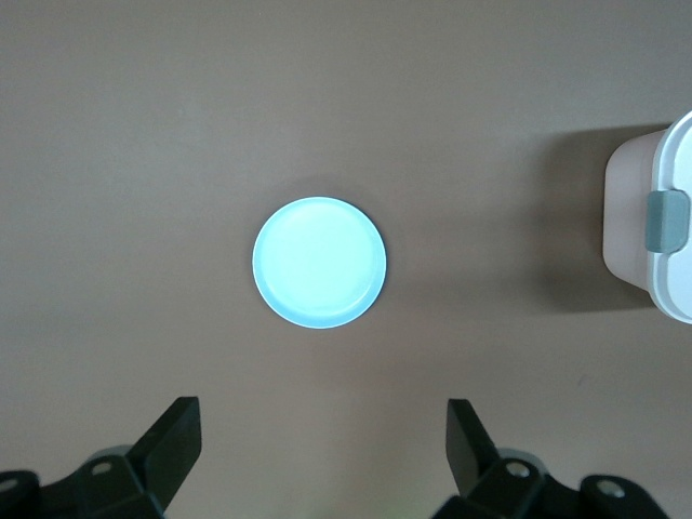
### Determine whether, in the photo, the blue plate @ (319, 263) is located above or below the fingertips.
Above.

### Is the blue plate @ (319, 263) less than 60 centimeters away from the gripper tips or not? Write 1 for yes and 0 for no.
1

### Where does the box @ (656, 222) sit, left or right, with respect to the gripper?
Right.

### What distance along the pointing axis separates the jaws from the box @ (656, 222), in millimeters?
282 millimeters.

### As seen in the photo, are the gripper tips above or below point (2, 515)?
Above.

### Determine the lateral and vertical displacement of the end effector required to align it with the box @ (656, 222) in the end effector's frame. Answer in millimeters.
Right: 334 millimeters and up: 82 millimeters.

